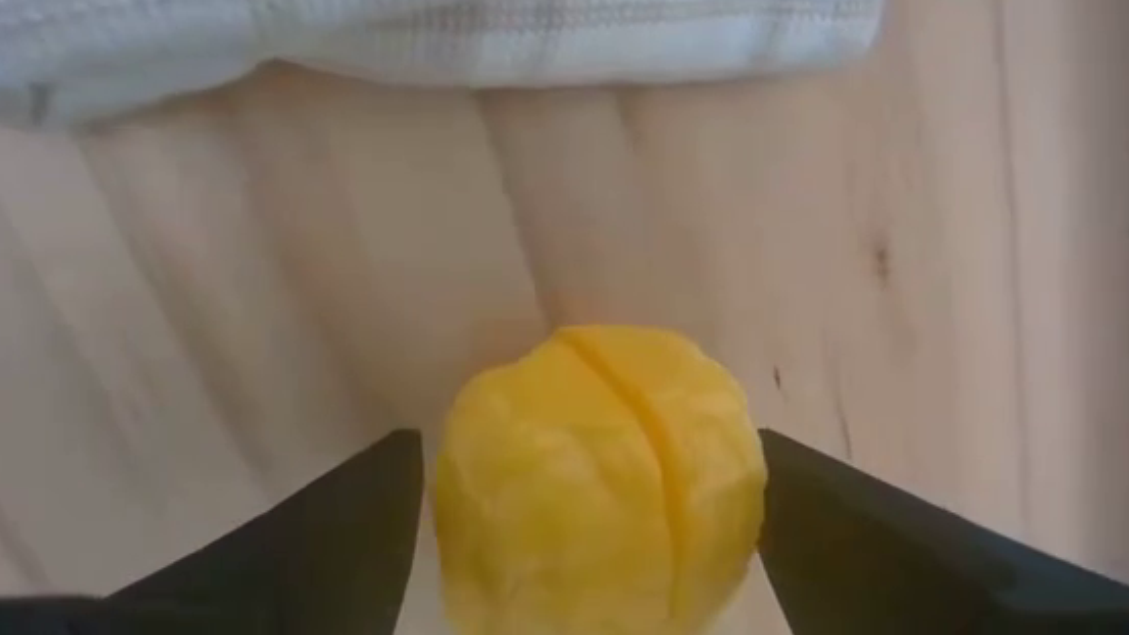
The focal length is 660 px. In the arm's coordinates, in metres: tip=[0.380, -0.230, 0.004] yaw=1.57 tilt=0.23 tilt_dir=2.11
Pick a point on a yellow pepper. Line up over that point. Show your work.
Yellow pepper: pixel (601, 472)
Where the gripper would land: (594, 448)
Gap right in the picture ≈ -0.006 m
Gap up in the picture ≈ 0.008 m, after correcting for the viewing angle (in raw pixels, the point is below the landing spot)
Picture right, in the arm's axes = (cos(yaw), sin(yaw)) = (cos(1.57), sin(1.57)) = (0.001, 1.000)
Picture up, in the arm's axes = (-sin(yaw), cos(yaw)) = (-1.000, 0.001)
Move = gap right · picture right + gap up · picture up = -0.006 · (0.001, 1.000) + 0.008 · (-1.000, 0.001) = (-0.008, -0.006) m
Target = tip + move = (0.380, -0.230) + (-0.008, -0.006) = (0.372, -0.236) m
Length of the move = √((-0.008)² + (-0.006)²) = 0.010 m
Lined up already (within 0.02 m)? 0.010 < 0.02, so yes
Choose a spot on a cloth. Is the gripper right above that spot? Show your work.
Cloth: pixel (19, 43)
Where the gripper would land: (594, 448)
Gap right in the picture ≈ -0.061 m
Gap up in the picture ≈ 0.055 m
Picture right, in the arm's axes = (cos(yaw), sin(yaw)) = (cos(1.57), sin(1.57)) = (0.001, 1.000)
Picture up, in the arm's axes = (-sin(yaw), cos(yaw)) = (-1.000, 0.001)
Move = gap right · picture right + gap up · picture up = -0.061 · (0.001, 1.000) + 0.055 · (-1.000, 0.001) = (-0.055, -0.061) m
Target = tip + move = (0.380, -0.230) + (-0.055, -0.061) = (0.325, -0.291) m
Length of the move = √((-0.055)² + (-0.061)²) = 0.082 m
Lined up (within 0.02 m)? 0.082 ≥ 0.02, so no
